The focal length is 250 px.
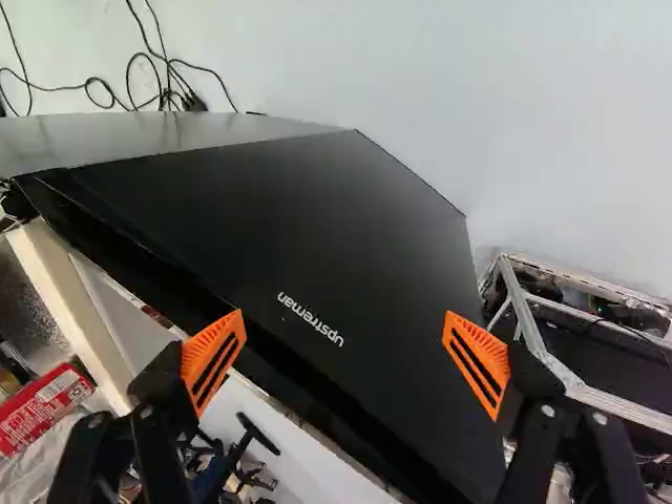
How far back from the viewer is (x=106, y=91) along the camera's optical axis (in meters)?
1.087

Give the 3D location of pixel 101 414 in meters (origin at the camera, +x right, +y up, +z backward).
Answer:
(-0.101, -0.063, -0.100)

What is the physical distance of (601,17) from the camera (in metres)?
0.517

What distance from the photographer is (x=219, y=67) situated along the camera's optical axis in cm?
86.6

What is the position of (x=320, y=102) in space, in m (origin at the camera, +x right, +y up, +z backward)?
(-0.080, 0.525, -0.812)

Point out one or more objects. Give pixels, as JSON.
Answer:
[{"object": "door", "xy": [316, 225]}]

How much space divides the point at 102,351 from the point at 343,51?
2.917ft

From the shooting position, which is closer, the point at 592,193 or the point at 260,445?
the point at 592,193

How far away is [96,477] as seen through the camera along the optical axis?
82mm

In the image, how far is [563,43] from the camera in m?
0.562

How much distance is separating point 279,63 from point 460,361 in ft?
3.269

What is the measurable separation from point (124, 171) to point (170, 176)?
0.035 m

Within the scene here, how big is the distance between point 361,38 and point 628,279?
1.064 meters

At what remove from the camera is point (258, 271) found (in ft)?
0.709

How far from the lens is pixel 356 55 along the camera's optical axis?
0.718 metres

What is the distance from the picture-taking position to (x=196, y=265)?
0.190 meters

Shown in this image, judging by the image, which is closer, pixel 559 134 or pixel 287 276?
pixel 287 276

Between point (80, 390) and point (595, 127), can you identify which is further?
point (595, 127)
